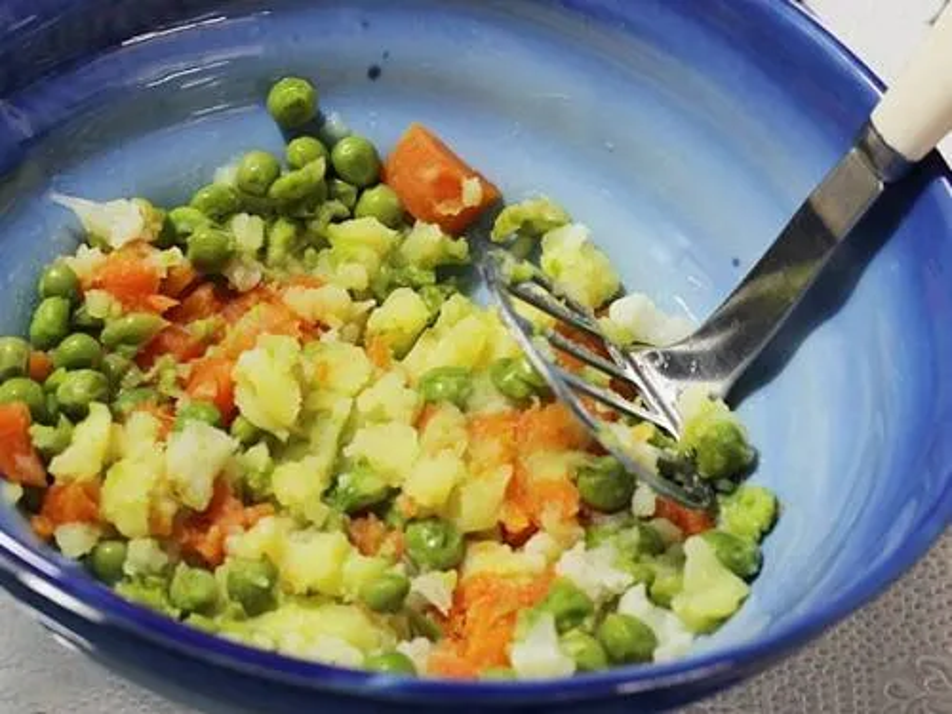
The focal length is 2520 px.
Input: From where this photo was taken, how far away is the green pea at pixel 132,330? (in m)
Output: 0.432 m
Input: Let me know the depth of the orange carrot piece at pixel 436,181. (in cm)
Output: 45.4 cm
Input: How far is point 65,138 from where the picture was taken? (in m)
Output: 0.445 m
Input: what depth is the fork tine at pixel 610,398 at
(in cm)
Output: 41.6 cm
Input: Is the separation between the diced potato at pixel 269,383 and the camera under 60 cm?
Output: yes
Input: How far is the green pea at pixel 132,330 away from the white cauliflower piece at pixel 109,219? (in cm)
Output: 2.2 cm
